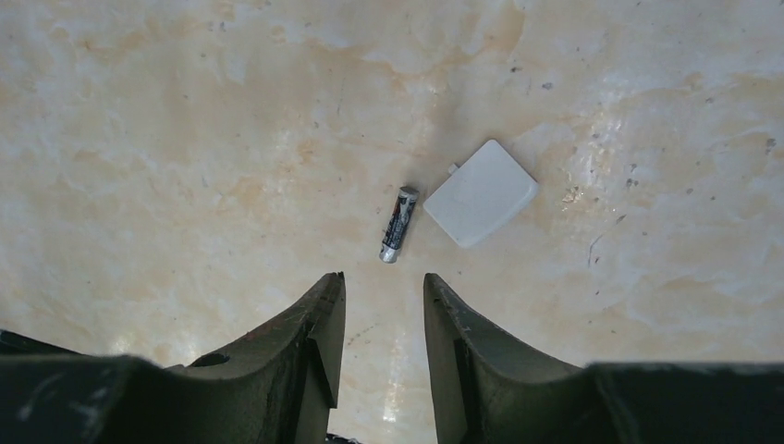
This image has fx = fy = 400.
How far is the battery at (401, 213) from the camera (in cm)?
22.0
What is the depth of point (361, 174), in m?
0.212
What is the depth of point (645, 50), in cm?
16.1
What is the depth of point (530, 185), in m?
0.190
